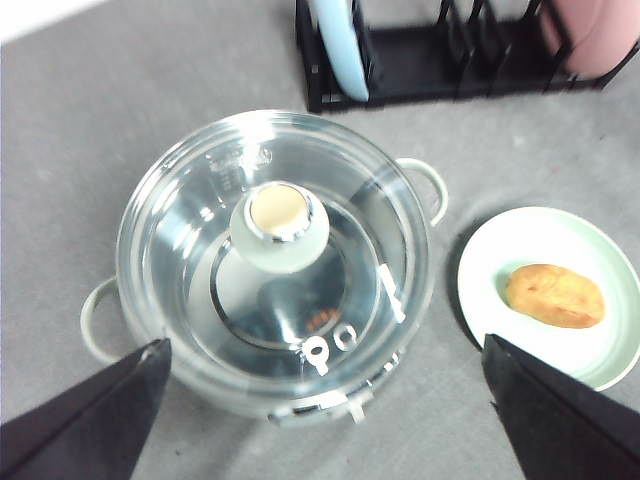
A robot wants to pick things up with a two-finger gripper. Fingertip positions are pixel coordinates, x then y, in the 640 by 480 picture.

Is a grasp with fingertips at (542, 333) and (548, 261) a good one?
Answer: Yes

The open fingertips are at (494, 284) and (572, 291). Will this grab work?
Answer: No

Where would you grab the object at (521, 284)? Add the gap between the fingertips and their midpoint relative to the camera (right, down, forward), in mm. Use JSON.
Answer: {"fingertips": [[541, 333], [559, 263]], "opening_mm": 84, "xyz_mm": [229, 61, 480]}

